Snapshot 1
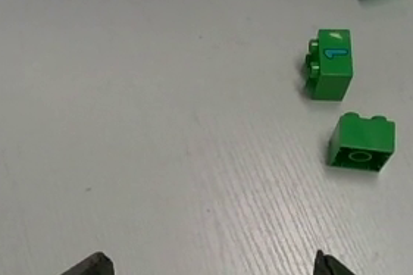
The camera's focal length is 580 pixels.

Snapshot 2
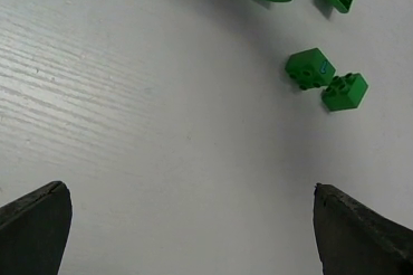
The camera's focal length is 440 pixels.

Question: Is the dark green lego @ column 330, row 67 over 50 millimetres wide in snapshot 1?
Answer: No.

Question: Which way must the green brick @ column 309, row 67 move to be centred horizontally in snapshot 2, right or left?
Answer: Left.

